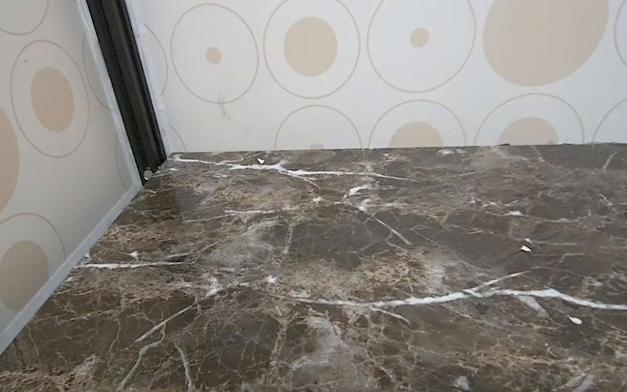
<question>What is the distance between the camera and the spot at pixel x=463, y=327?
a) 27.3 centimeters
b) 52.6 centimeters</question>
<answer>a</answer>
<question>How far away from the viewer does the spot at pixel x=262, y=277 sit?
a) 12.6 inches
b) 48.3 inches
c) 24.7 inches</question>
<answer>a</answer>
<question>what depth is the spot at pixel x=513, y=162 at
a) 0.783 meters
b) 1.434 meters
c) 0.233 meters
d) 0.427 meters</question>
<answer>d</answer>
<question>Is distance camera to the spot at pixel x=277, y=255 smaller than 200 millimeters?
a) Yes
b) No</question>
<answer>b</answer>
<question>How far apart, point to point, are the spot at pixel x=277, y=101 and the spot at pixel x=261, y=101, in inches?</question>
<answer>0.7 inches</answer>
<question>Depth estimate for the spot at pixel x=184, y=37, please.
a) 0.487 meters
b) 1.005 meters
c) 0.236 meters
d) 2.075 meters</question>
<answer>a</answer>
